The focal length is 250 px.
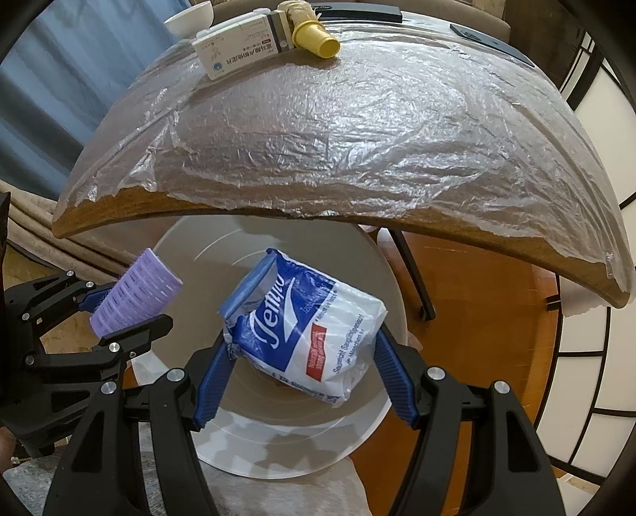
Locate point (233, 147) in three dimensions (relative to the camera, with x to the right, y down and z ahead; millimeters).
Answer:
(-47, -78, 139)

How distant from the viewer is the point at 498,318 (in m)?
0.79

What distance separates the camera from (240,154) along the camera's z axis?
13.7 cm

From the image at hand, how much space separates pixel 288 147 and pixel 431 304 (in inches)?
35.58

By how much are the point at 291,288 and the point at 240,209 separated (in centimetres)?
5.5

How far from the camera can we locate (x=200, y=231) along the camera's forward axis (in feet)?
0.82

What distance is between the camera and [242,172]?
13.3 cm

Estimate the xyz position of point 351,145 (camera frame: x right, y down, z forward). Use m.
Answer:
(0.025, -0.070, 0.125)

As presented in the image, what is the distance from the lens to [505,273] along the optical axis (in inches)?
33.20

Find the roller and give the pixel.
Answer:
[131,293]

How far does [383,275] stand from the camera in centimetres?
19.4

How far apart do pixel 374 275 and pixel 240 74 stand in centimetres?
21.9

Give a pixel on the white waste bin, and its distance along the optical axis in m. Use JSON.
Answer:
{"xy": [190, 258], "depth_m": 0.260}

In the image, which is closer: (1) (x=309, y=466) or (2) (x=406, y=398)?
(2) (x=406, y=398)

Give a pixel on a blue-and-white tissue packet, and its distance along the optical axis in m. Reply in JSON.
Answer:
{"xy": [301, 333], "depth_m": 0.095}

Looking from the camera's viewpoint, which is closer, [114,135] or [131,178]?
[131,178]

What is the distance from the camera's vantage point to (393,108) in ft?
0.42

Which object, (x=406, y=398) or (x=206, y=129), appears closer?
(x=406, y=398)

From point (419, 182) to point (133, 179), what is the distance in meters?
0.20

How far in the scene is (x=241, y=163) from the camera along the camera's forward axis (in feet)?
0.44
